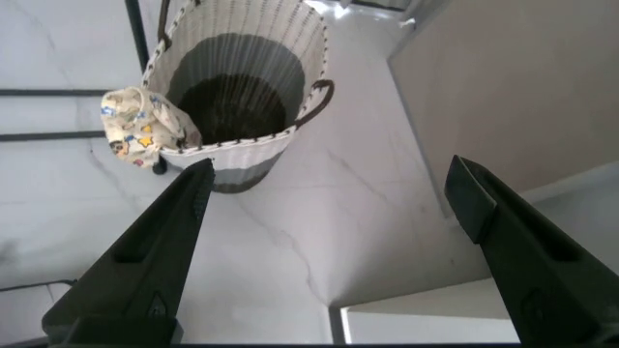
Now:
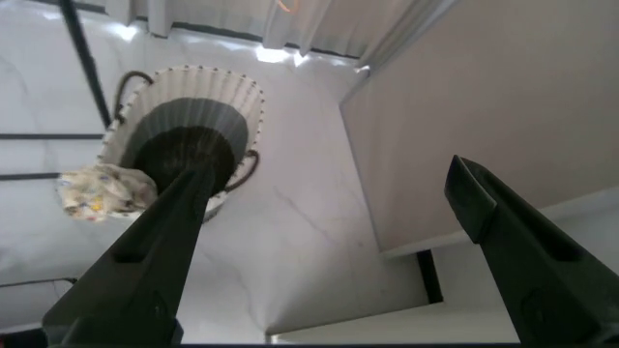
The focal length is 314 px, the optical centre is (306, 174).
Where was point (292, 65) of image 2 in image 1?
[333, 18]
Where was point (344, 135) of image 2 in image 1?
[395, 93]
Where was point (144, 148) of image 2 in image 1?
[185, 98]
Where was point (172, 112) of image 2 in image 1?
[216, 52]
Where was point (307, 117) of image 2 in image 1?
[353, 73]
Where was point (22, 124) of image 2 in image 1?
[50, 80]
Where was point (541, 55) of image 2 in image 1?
out of view
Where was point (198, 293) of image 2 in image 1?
[252, 263]
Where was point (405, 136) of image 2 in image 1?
[474, 82]
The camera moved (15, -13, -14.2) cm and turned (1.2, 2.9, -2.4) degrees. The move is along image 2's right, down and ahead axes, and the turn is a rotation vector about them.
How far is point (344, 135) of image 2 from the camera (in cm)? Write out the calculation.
In image 1: (395, 93)
Lens distortion: small
With the camera's turn undone = (395, 93) rotated by (-1.2, -2.9, 2.4) degrees = (381, 104)
Shift in x = 381 − 344 = 37 px
Pixels from centre = 381 − 306 = 75 px
Depth = (focal length × move right − pixels from centre × move ahead) ÷ shift = (314 × 15 − 75 × (-14.2)) ÷ 37 = (4710 − (-1065)) ÷ 37 = 5775 ÷ 37 = 156.1 cm
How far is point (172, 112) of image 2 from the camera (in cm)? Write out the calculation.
In image 1: (216, 52)
Lens distortion: small
With the camera's turn undone = (216, 52) rotated by (-1.2, -2.9, 2.4) degrees = (204, 54)
Shift in y = 54 − 112 = -58 px
Pixels from centre = 54 − 174 = -120 px
Depth = (focal length × move down − pixels from centre × move ahead) ÷ shift = (314 × (-13) − (-120) × (-14.2)) ÷ (-58) = (-4082 − 1704) ÷ (-58) = -5786 ÷ (-58) = 99.8 cm
